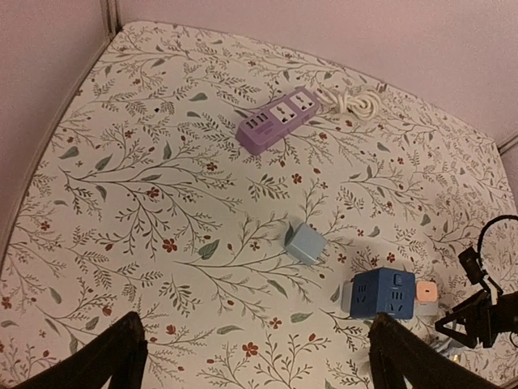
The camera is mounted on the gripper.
Q: Quick one: the purple power strip relative to the gripper fingertips, in centimeters, axes x right, y down, z forward?
A: (3.2, -15.7, 32.0)
